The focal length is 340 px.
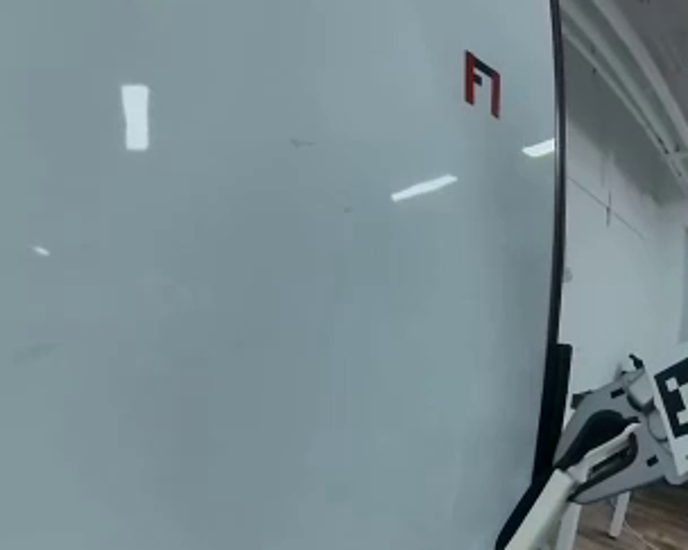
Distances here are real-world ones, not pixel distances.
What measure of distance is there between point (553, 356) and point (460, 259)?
185mm

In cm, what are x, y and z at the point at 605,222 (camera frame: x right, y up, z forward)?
(183.2, 50.7, 211.3)

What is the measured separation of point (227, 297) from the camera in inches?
7.68

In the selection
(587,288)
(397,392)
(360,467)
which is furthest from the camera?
(587,288)

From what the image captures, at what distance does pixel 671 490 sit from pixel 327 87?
125.21 inches

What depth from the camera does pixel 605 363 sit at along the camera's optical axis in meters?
1.996

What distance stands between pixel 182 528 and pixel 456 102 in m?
0.373

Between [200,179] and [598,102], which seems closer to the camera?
[200,179]

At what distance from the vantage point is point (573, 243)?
1894 millimetres

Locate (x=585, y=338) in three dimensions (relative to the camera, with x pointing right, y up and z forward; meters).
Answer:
(1.578, -0.333, 1.886)

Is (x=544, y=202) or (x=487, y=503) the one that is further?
(x=544, y=202)

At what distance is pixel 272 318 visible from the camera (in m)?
0.205

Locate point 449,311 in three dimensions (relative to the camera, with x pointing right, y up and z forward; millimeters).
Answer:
(84, -27, 270)

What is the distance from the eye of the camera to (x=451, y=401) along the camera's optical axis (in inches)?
10.39

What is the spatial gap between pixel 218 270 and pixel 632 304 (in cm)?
319.6

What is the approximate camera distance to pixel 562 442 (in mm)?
263

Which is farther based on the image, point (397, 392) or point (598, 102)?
point (598, 102)

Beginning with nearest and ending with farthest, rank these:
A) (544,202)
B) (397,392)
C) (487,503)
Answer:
(397,392), (487,503), (544,202)

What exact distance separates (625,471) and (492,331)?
17.9cm

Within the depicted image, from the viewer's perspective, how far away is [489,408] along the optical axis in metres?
0.287

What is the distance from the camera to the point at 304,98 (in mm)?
228

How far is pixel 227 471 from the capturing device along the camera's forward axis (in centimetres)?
17.8

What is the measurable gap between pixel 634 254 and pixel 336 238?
10.497ft
